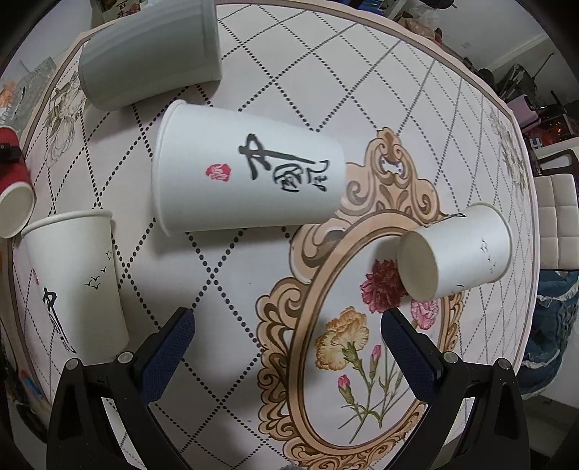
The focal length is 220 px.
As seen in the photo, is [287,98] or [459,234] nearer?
[459,234]

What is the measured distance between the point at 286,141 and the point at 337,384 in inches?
7.27

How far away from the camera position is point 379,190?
16.8 centimetres

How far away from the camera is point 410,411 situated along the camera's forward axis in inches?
6.97

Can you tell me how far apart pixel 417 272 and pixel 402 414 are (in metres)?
0.182

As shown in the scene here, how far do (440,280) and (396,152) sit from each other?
0.120 metres

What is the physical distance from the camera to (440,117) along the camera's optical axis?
0.615 feet

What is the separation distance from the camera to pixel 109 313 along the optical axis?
102mm

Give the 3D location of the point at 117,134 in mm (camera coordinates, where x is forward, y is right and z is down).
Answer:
(132, -146, -95)

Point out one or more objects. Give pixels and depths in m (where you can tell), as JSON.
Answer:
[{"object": "grey cup", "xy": [152, 54]}, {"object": "smaller white cup", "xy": [456, 253], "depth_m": 0.117}]

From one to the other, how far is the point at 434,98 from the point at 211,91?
0.257 m

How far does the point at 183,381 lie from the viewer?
5.53 inches

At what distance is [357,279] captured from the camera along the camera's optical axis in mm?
164

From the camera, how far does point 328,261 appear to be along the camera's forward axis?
161 millimetres

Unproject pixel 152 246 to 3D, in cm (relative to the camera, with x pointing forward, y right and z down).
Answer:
(13.9, -9.7, 0.0)

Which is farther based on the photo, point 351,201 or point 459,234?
point 351,201

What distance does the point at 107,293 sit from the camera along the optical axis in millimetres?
103

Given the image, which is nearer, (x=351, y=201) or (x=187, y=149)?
(x=187, y=149)
